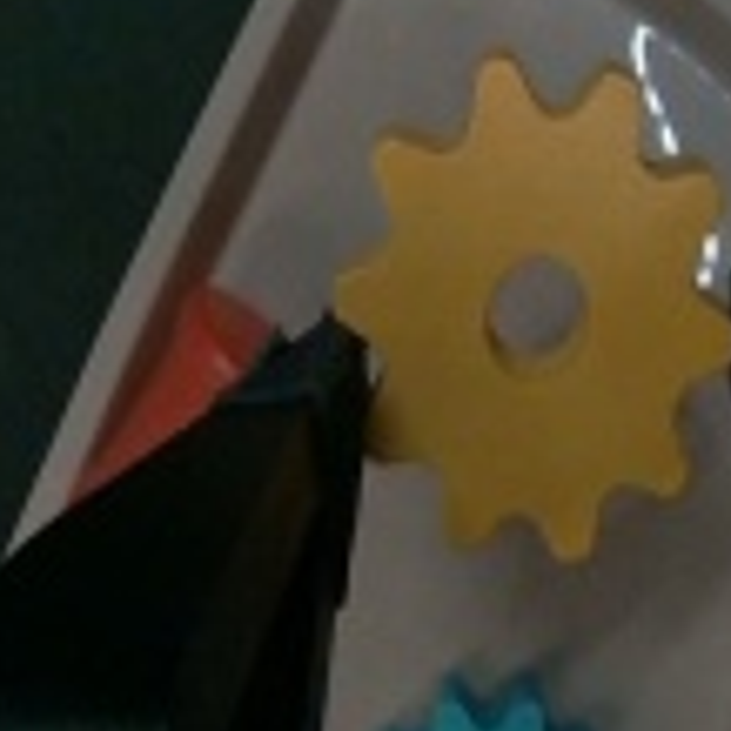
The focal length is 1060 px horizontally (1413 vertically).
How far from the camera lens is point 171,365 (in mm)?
199

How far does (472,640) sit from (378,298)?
0.093 m

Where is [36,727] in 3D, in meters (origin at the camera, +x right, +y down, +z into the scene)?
(-0.022, 0.018, 0.076)

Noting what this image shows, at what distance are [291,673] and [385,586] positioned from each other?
0.309 feet

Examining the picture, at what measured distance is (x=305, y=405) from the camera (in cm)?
11.5

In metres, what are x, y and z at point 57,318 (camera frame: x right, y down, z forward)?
(-0.059, -0.007, 0.213)

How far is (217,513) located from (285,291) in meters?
0.110

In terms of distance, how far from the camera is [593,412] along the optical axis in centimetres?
13.1

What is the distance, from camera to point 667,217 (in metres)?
0.126

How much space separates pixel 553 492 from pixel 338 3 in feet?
0.300

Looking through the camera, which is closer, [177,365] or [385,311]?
[385,311]

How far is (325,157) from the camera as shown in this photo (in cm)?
20.0

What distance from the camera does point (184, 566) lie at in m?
0.089

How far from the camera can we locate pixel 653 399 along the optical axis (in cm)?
13.0

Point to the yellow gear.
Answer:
(546, 318)

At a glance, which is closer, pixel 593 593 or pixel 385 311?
pixel 385 311

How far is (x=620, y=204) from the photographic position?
12.6cm
